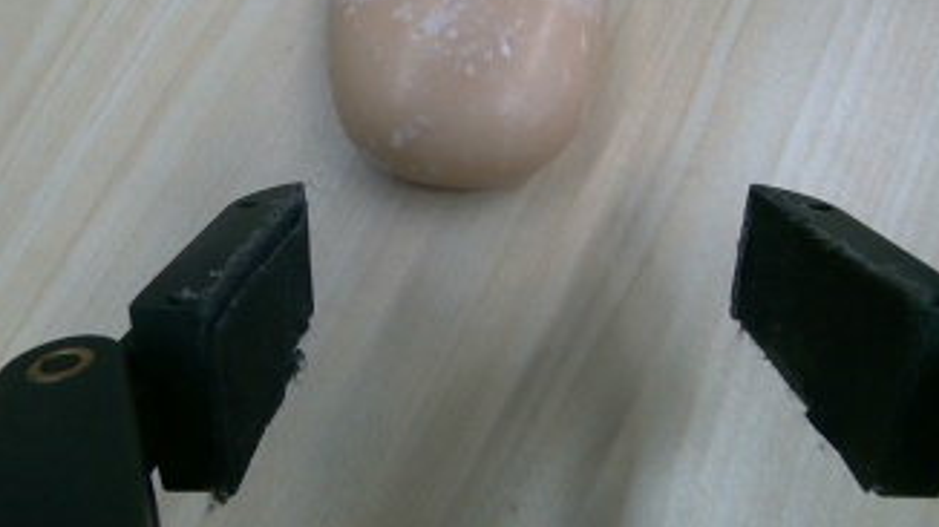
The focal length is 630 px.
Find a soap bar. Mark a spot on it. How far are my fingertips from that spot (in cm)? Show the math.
Where the fingertips would meet: at (523, 226), depth ~ 11.4 cm
Soap bar: at (473, 7), depth ~ 11.8 cm
Ahead = object depth - fingertip depth = 11.8 - 11.4 = 0.4 cm
Right of the fingertips ~ -0.9 cm
Down from the fingertips ~ -4.1 cm
Total distance = sqrt(ahead**2 + right**2 + down**2) = sqrt(0.4**2 + (-0.9)**2 + (-4.1)**2) = 4.2 cm
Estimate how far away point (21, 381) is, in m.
0.062
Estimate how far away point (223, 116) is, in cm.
14.3
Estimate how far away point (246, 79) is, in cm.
14.5
